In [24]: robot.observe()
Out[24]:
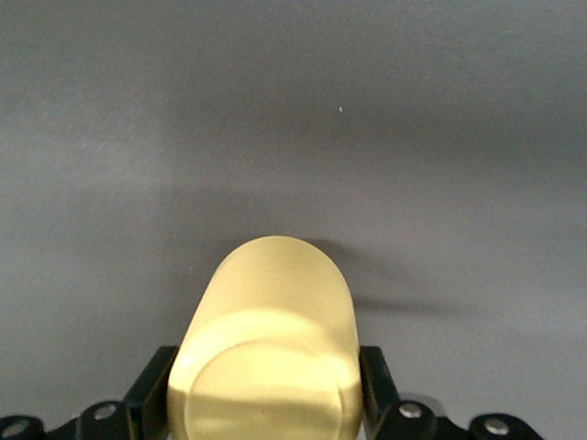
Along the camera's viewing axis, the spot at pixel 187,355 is 5 inches out.
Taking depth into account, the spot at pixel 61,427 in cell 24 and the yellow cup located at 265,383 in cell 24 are 2 inches apart.
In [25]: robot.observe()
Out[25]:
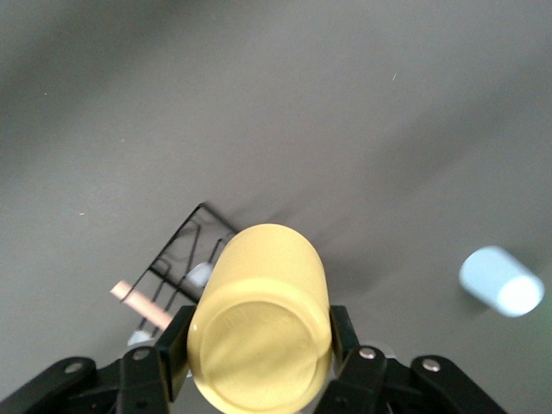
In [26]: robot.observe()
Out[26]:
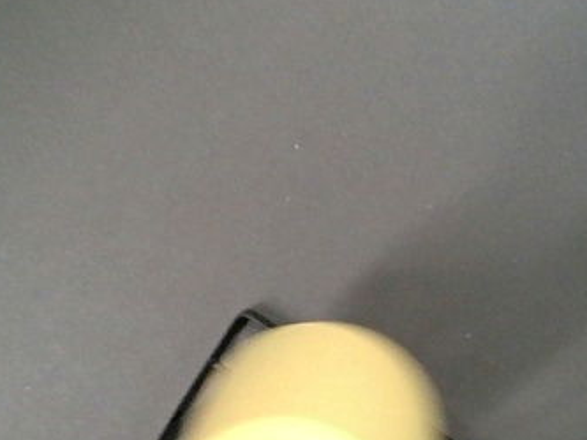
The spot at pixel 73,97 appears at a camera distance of 12 inches.
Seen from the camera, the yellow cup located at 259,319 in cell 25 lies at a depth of 5 inches.
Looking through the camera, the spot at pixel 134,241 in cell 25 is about 19 inches away.
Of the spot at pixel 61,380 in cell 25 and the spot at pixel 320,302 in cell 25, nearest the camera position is the spot at pixel 61,380 in cell 25.
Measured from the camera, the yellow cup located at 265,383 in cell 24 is 5 inches away.
